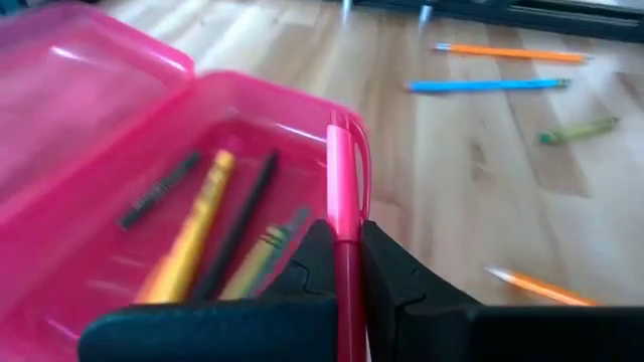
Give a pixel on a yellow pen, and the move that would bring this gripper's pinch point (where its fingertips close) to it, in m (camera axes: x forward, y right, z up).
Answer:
[191, 226], offset (0.082, -0.088, -0.006)

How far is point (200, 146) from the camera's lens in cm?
24.6

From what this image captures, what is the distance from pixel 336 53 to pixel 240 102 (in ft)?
0.482

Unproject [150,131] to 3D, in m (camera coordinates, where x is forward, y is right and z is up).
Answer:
(0.221, -0.118, 0.036)

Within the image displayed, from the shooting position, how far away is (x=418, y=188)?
0.234 metres

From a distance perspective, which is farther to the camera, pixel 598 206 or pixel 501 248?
pixel 598 206

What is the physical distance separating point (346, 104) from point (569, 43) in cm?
32.8

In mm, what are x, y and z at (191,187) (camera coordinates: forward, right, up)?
(220, -89, -3)

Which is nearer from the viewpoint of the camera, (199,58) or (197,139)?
(197,139)

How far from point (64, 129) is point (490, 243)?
0.322 m

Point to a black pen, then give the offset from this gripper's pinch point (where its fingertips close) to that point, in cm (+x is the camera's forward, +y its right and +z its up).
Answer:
[242,223], offset (9.1, -6.1, -0.6)

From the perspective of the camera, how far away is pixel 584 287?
7.46 inches

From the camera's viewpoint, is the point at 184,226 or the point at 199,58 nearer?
the point at 184,226

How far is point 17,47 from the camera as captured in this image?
0.245 metres

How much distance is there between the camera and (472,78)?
339mm

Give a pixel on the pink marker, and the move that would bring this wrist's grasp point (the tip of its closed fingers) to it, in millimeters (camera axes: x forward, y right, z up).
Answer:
(343, 212), offset (-4, -4, 10)

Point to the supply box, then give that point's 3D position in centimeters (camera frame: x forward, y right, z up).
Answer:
(251, 92), at (25.5, -5.7, 7.2)

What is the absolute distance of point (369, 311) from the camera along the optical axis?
0.087 meters

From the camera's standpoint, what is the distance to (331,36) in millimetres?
385

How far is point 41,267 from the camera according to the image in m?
0.172

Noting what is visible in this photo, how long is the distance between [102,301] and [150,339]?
0.170 m
